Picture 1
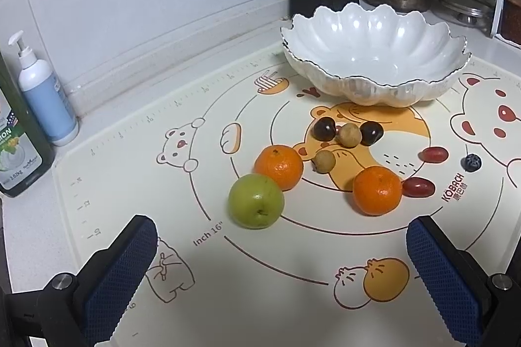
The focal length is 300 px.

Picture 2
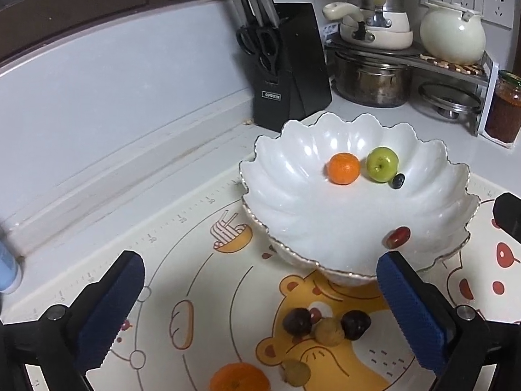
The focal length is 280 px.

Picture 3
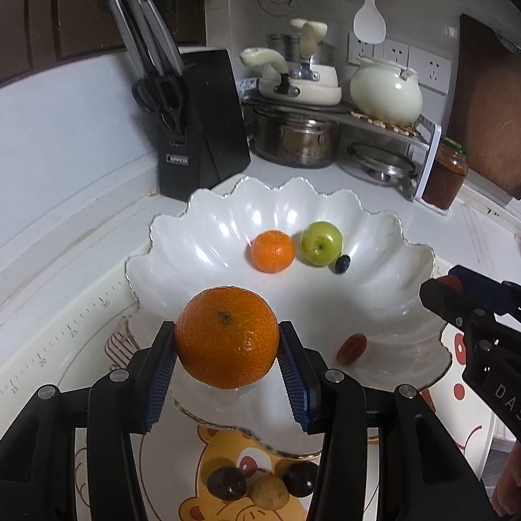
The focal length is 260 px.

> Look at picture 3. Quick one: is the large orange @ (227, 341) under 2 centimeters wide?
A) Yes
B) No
B
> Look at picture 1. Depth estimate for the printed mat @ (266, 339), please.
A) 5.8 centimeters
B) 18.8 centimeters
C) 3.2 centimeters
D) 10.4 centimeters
B
